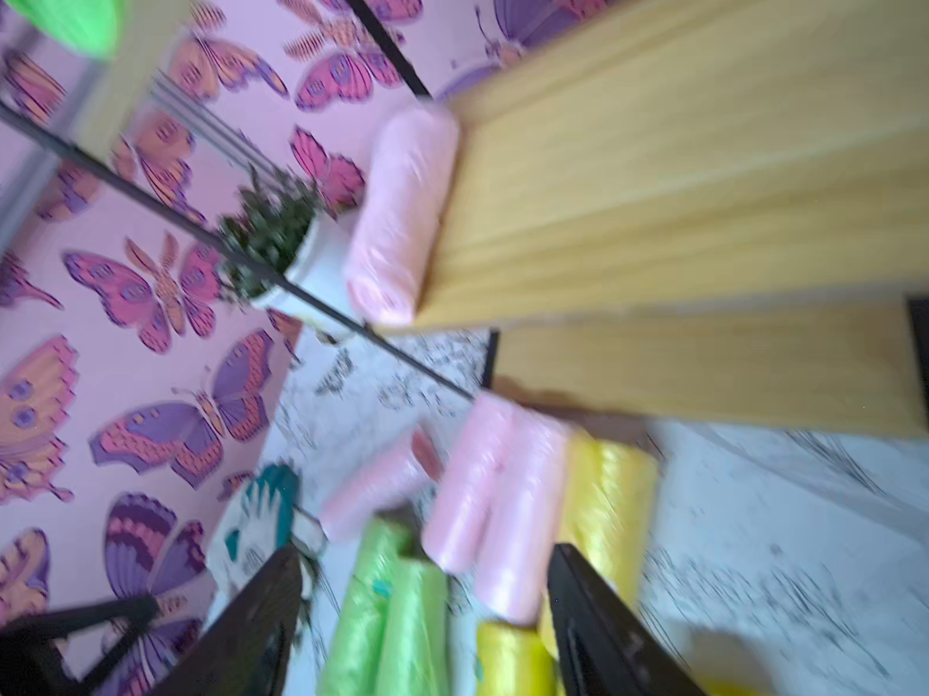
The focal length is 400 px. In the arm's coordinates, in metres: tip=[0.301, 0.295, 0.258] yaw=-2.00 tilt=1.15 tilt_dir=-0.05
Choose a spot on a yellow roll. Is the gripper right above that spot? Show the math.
Yellow roll: at (614, 474)
Where the gripper would land: (669, 595)
Error right in the picture: about -0.005 m
Error up in the picture: about 0.064 m
Picture right, in the arm's axes = (cos(yaw), sin(yaw)) = (cos(-2.00), sin(-2.00)) = (-0.416, -0.909)
Picture up, in the arm's axes = (-sin(yaw), cos(yaw)) = (0.909, -0.416)
Move = error right * picture right + error up * picture up = -0.005 * (-0.416, -0.909) + 0.064 * (0.909, -0.416) = (0.060, -0.022) m
Target = tip + move = (0.301, 0.295) + (0.060, -0.022) = (0.361, 0.273) m
Length of the move = sqrt(0.060^2 + (-0.022)^2) = 0.064 m
Lined up (within 0.02 m)? 0.064 >= 0.02, so no
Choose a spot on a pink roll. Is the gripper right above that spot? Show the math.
Pink roll: at (454, 528)
Where the gripper would land: (669, 595)
Error right in the picture: about -0.142 m
Error up in the picture: about 0.045 m
Picture right, in the arm's axes = (cos(yaw), sin(yaw)) = (cos(-2.00), sin(-2.00)) = (-0.416, -0.909)
Picture up, in the arm's axes = (-sin(yaw), cos(yaw)) = (0.909, -0.416)
Move = error right * picture right + error up * picture up = -0.142 * (-0.416, -0.909) + 0.045 * (0.909, -0.416) = (0.100, 0.110) m
Target = tip + move = (0.301, 0.295) + (0.100, 0.110) = (0.401, 0.405) m
Length of the move = sqrt(0.100^2 + 0.110^2) = 0.149 m
Lined up (within 0.02 m)? 0.149 >= 0.02, so no
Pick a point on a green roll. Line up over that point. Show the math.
Green roll: at (415, 667)
Where the gripper would land: (669, 595)
Error right in the picture: about -0.179 m
Error up in the picture: about -0.044 m
Picture right, in the arm's axes = (cos(yaw), sin(yaw)) = (cos(-2.00), sin(-2.00)) = (-0.416, -0.909)
Picture up, in the arm's axes = (-sin(yaw), cos(yaw)) = (0.909, -0.416)
Move = error right * picture right + error up * picture up = -0.179 * (-0.416, -0.909) + (-0.044) * (0.909, -0.416) = (0.034, 0.181) m
Target = tip + move = (0.301, 0.295) + (0.034, 0.181) = (0.335, 0.476) m
Length of the move = sqrt(0.034^2 + 0.181^2) = 0.184 m
Lined up to begin with (within 0.02 m)? 0.184 >= 0.02, so no
